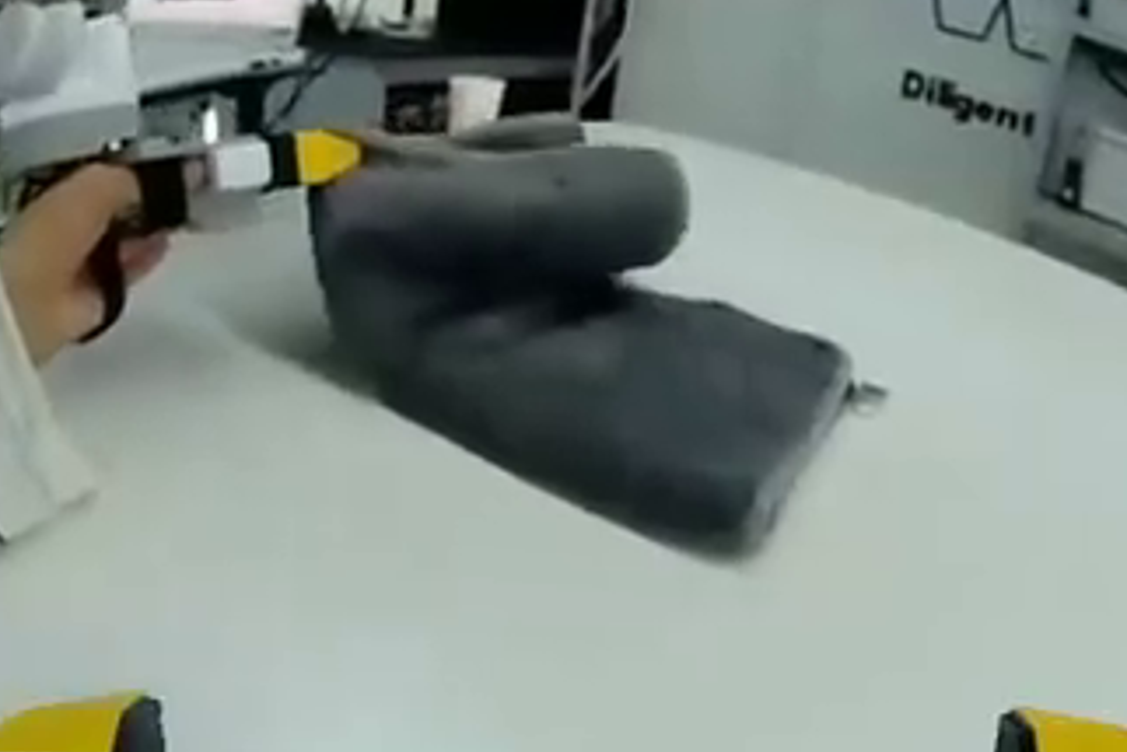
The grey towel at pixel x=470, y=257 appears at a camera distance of 0.368 m.
